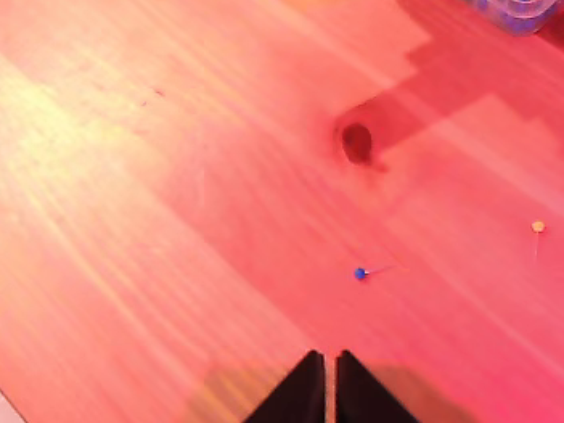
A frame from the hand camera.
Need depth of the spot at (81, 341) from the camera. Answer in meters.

0.263 m

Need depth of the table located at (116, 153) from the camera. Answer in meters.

0.290 m

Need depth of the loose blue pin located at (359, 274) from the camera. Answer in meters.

0.247 m

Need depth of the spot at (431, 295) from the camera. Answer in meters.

0.241 m

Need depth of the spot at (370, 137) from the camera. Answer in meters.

0.268 m

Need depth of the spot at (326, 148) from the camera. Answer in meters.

0.270 m

